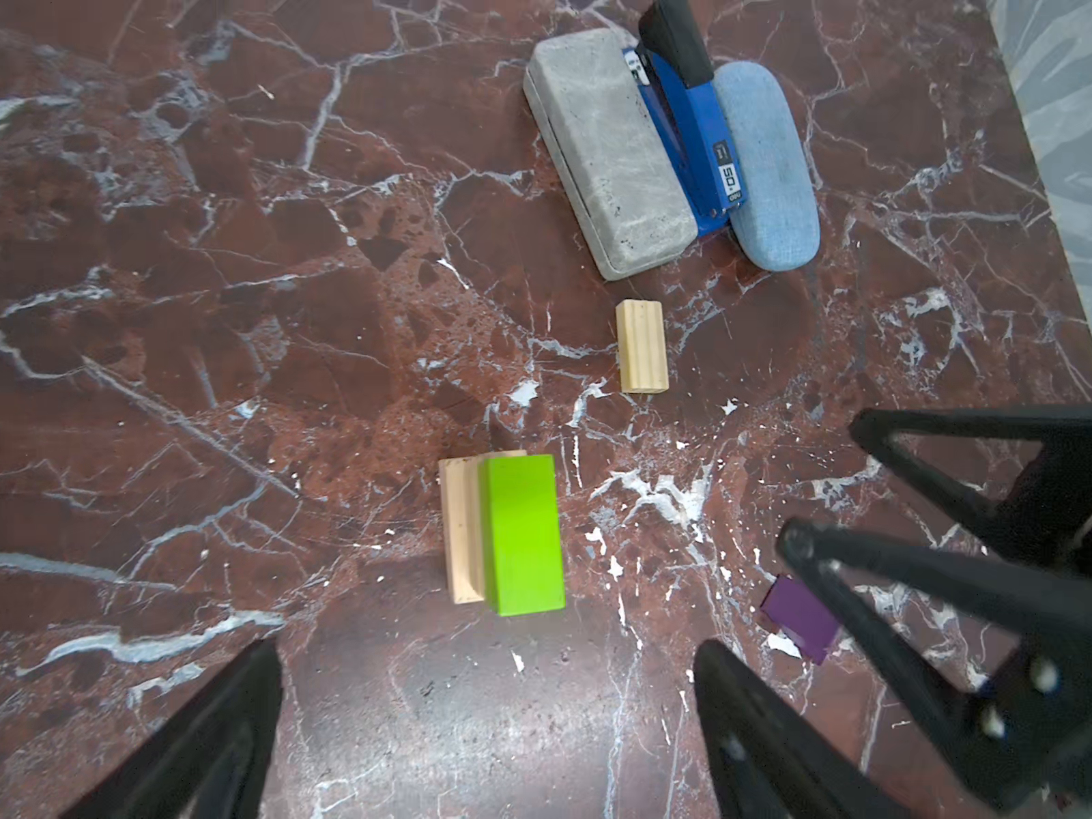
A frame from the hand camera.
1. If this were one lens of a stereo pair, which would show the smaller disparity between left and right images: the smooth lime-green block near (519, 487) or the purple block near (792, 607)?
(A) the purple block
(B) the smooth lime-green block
A
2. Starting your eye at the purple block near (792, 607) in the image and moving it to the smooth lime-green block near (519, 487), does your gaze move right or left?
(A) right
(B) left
B
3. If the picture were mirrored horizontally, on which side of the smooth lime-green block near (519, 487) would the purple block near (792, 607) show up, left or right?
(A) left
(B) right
A
